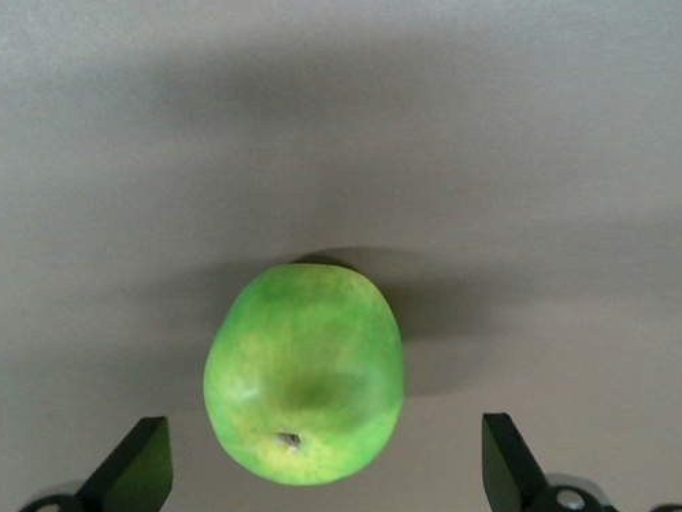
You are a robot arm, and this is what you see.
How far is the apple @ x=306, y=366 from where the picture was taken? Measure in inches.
7.0 inches.

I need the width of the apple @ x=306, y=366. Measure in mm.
73 millimeters.

